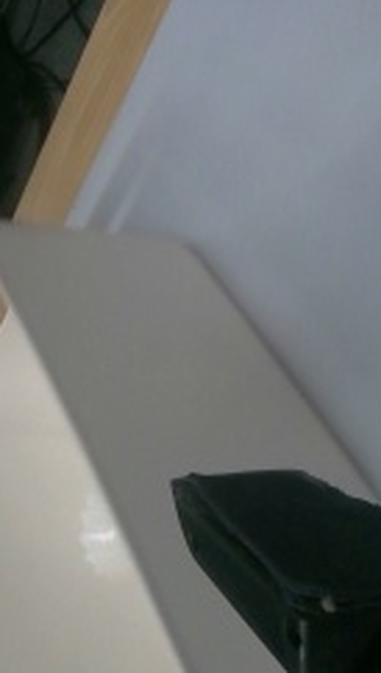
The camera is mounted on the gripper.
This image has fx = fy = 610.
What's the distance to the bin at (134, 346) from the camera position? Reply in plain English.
About 25.4 cm.
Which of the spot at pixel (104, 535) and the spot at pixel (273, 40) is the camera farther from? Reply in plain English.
Farther: the spot at pixel (104, 535)
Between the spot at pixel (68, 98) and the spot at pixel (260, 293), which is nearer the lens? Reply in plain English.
Pretty sure it's the spot at pixel (260, 293).
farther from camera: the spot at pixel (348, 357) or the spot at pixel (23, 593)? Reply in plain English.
The spot at pixel (23, 593), I'd say.
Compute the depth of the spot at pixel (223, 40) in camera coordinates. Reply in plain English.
The depth is 33.5 cm.
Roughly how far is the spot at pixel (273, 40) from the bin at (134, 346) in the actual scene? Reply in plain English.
It comes to 18.4 cm.
